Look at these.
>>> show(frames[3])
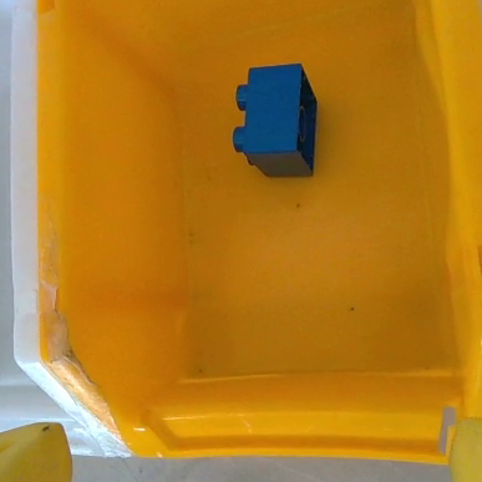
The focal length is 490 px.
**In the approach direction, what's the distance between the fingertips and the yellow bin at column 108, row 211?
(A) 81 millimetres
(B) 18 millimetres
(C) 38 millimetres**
(A)

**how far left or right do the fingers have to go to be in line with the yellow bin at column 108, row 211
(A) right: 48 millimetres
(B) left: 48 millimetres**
(B)

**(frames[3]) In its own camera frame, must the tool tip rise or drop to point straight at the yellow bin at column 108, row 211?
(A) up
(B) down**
(A)

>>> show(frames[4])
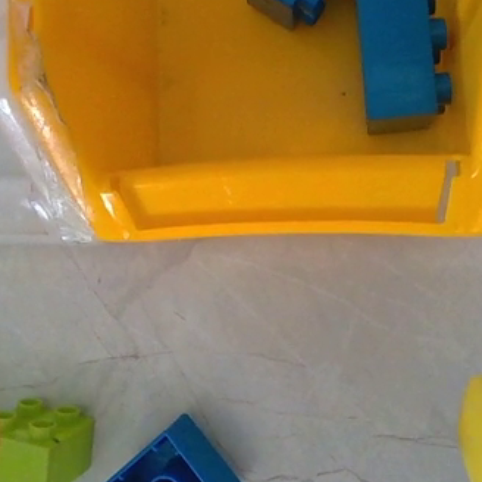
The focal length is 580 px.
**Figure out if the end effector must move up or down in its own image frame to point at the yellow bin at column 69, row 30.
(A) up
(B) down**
(A)

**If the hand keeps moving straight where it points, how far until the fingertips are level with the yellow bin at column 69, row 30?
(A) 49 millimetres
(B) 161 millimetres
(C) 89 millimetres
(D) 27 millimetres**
(C)

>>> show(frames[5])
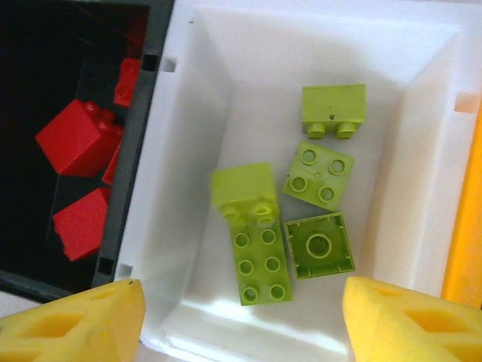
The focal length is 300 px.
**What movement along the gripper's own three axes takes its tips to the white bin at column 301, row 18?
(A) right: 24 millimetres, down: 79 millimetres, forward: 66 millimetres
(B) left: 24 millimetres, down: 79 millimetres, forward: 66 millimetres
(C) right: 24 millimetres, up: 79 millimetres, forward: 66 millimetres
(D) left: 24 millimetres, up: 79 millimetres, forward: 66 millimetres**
(C)

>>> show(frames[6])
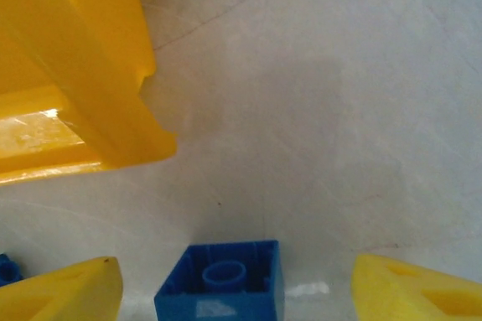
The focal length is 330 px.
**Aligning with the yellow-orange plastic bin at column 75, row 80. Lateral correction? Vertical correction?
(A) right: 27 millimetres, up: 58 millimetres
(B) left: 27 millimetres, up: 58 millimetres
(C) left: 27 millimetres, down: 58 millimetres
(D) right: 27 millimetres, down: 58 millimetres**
(B)

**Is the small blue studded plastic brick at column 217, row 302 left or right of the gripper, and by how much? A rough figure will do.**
Left: 5 millimetres.

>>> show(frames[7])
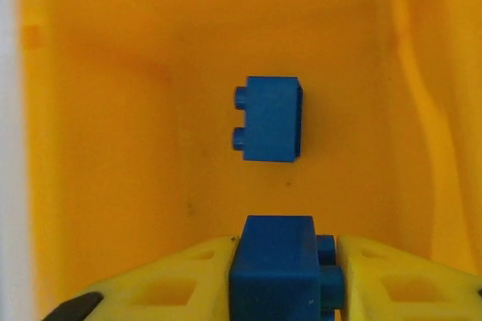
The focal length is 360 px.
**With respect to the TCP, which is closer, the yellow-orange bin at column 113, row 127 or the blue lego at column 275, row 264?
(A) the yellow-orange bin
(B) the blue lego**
(B)

